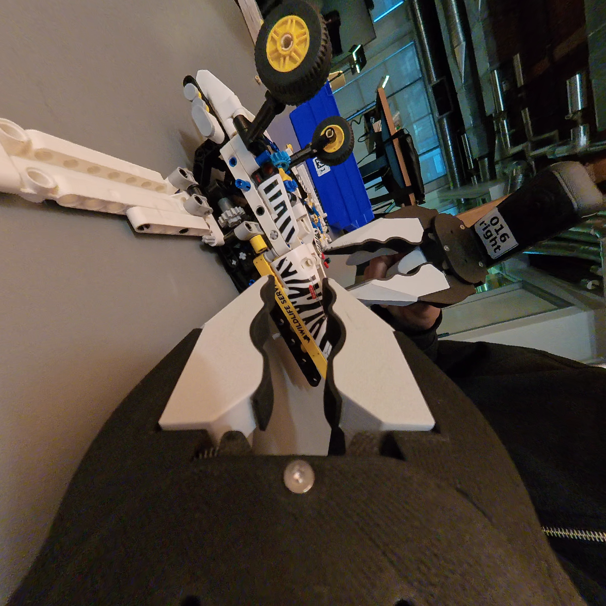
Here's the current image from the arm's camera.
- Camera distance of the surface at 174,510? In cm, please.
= 4.5
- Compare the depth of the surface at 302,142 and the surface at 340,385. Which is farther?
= surface at 302,142
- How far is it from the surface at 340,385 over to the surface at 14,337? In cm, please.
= 9.2
